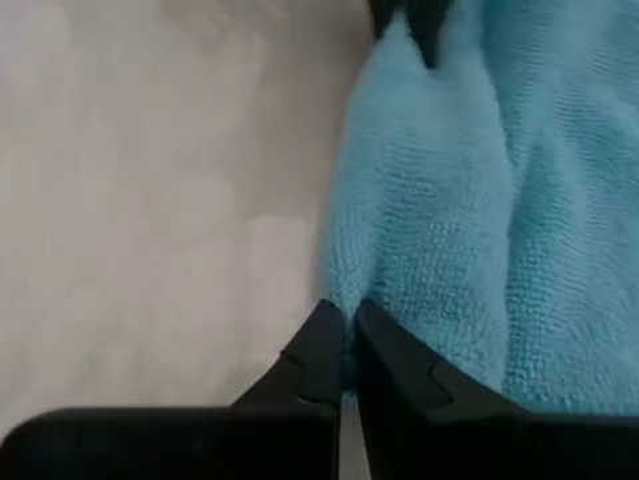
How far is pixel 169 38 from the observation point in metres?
0.14

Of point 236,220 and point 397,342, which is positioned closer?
point 397,342

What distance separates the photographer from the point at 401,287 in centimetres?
11.4

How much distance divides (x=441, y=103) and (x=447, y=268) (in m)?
0.06

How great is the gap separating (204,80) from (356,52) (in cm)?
5.4

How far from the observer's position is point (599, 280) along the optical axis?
13.2 cm

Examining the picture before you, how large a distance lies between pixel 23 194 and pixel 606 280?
175mm

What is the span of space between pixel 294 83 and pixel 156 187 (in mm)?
58

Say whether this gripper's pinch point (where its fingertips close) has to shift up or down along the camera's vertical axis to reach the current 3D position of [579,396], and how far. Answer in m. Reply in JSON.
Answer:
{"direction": "down", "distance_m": 0.024}

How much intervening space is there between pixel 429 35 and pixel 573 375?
0.378 feet

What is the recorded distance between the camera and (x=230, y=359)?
11.0 centimetres

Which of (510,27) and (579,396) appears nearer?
(579,396)

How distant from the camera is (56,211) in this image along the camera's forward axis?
0.389 feet

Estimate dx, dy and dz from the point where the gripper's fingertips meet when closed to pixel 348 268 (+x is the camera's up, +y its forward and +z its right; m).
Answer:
(0.012, 0.003, -0.001)

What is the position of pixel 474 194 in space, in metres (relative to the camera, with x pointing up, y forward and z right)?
(0.013, 0.123, 0.044)

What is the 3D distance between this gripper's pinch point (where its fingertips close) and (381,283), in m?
0.01

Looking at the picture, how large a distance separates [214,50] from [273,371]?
0.389 feet

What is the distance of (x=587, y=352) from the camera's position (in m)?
0.12

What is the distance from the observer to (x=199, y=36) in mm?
147

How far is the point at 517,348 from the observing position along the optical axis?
12.1 cm

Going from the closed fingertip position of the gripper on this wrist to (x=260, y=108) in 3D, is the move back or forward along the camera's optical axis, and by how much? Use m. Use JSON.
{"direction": "forward", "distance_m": 0.029}

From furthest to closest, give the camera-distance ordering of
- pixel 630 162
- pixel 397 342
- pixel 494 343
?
pixel 630 162, pixel 494 343, pixel 397 342

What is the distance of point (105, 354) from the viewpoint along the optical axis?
0.351 feet

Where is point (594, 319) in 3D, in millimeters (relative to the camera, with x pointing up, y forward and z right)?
(-23, 127, 81)

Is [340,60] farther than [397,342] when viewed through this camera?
Yes

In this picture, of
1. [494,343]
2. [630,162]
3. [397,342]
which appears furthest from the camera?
[630,162]

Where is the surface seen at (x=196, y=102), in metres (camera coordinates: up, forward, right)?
(0.044, 0.137, -0.040)
